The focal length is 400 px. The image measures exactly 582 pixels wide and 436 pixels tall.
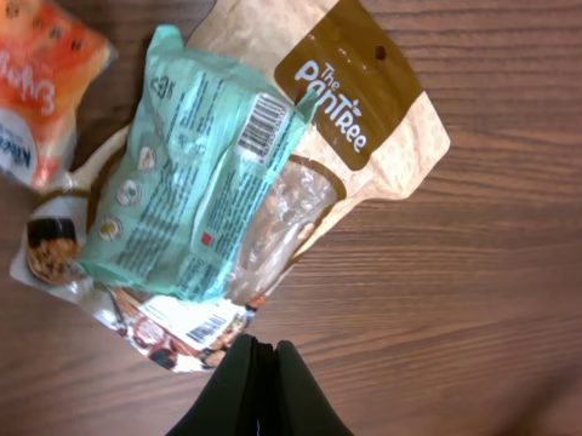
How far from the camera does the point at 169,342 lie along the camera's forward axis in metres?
0.232

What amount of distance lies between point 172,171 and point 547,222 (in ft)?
0.943

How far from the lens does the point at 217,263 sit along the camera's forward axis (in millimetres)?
179

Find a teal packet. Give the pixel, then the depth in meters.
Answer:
[200,193], 0.177 meters

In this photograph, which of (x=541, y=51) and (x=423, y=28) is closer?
(x=423, y=28)

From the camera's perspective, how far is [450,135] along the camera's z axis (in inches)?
10.04

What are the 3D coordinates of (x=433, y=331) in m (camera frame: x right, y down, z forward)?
(0.119, 0.095, 0.336)

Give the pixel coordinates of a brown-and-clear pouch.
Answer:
[364,109]

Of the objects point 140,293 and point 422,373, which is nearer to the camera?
point 140,293

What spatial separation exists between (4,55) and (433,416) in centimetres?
43.5

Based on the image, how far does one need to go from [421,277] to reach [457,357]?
0.110 metres

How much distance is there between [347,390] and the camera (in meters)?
0.341

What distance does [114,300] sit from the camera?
0.696ft

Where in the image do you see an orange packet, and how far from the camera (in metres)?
(16, 84), 0.154 metres

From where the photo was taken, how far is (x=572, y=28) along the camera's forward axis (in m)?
0.244

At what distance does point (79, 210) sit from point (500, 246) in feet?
0.965

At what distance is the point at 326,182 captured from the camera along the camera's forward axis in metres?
0.209

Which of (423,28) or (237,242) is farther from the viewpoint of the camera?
(423,28)

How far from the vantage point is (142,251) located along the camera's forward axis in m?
0.180

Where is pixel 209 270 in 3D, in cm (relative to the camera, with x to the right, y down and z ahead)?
(-3.8, 2.4, 18.0)
